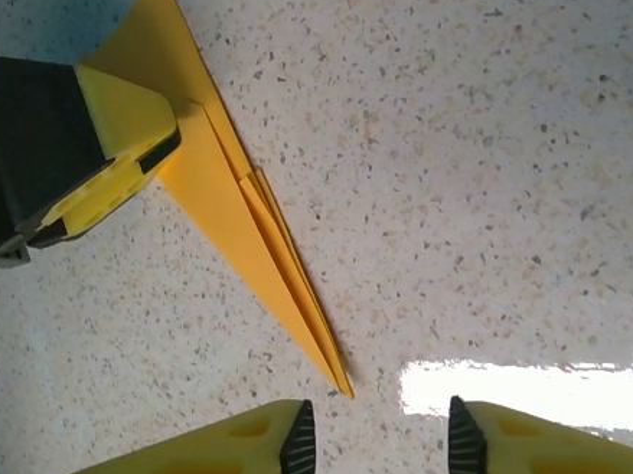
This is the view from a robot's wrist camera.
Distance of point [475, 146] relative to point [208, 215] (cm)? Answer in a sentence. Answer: The 3D distance between point [208, 215] and point [475, 146] comes to 12.8 cm.
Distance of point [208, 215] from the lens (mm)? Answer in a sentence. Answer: Along the camera's viewing axis, point [208, 215] is 256 mm out.
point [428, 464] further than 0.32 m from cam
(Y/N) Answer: N
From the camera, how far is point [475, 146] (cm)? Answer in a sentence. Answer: Point [475, 146] appears at a camera distance of 17.5 cm.
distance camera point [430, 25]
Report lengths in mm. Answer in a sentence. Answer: The camera sees point [430, 25] at a depth of 177 mm.
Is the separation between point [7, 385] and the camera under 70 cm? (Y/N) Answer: Y
